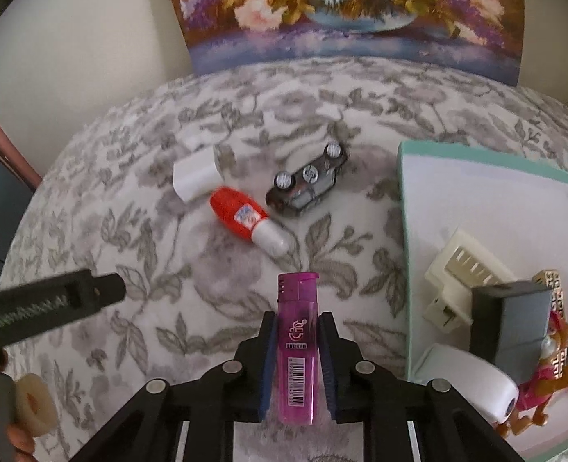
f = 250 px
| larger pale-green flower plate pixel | no larger pale-green flower plate visible |
| the spot at pixel (336, 411) observed depth | 0.056 meters |
| red-and-white glue tube position in the image | (249, 220) |
| viewer distance to the spot at pixel (388, 171) | 0.191 meters |
| purple lighter position in the image | (296, 333) |
